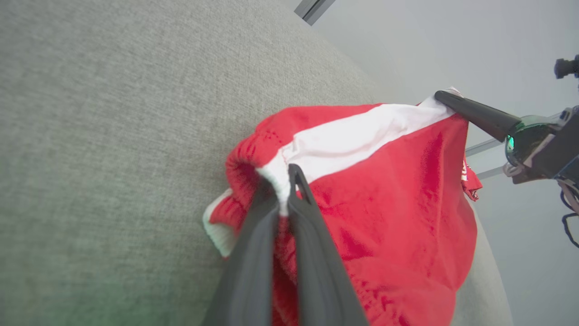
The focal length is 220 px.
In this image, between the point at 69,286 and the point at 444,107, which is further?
the point at 444,107

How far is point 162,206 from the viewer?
9.0 cm

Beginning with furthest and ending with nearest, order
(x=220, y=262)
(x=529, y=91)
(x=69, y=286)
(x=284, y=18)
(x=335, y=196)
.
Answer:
(x=529, y=91)
(x=284, y=18)
(x=335, y=196)
(x=220, y=262)
(x=69, y=286)

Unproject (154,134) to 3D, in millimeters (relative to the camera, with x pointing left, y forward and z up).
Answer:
(60, 98, 10)

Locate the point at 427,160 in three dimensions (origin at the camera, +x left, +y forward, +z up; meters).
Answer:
(-0.150, 0.237, -0.005)

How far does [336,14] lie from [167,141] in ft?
1.986

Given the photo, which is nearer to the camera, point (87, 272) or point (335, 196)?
point (87, 272)

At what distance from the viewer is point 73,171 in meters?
0.076

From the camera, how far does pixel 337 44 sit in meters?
0.628

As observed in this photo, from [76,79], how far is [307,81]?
0.513 feet

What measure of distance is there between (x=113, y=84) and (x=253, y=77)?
0.270 ft

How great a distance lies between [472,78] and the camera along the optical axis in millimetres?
716

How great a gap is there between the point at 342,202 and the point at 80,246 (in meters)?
0.138

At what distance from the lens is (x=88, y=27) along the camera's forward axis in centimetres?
9.8

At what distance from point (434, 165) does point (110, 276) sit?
27.3 centimetres

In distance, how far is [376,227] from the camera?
165 millimetres

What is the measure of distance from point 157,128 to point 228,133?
0.035m

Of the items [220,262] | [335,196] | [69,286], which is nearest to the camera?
[69,286]

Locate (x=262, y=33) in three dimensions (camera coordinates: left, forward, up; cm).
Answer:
(2.2, 18.8, 10.5)

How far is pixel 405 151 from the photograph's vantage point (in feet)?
0.759

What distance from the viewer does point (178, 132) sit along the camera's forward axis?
0.347 feet

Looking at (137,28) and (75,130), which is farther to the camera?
(137,28)

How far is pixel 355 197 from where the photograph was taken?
165 millimetres
